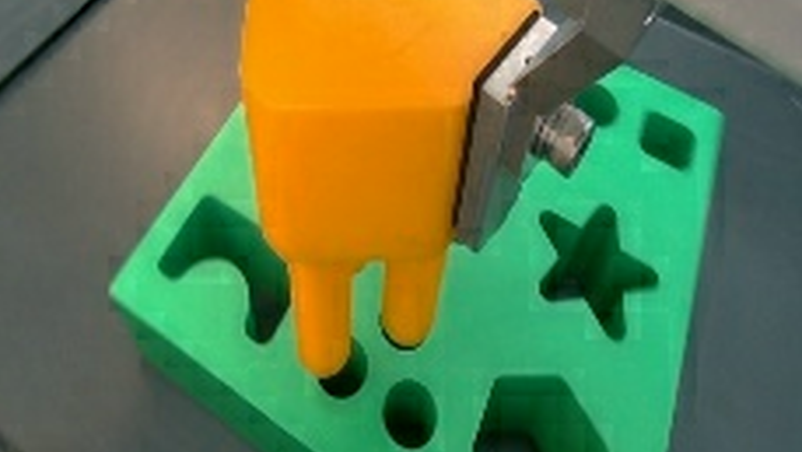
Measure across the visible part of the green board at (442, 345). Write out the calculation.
True span ≈ 24.5 cm
Edge pixels: (113, 289), (675, 386)
Span in the image = √((675 − 113)² + (386 − 289)²) = 570 px
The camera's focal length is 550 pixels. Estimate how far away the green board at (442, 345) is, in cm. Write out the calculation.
Depth = focal length × true span / span in the image = 550 × 24.5 / 570 = 23.6 cm
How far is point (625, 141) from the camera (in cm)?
28.7
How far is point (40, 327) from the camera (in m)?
0.289
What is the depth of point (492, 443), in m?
0.264
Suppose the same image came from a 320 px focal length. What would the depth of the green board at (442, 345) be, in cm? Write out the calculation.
Depth = focal length × true span / span in the image = 320 × 24.5 / 570 = 13.8 cm
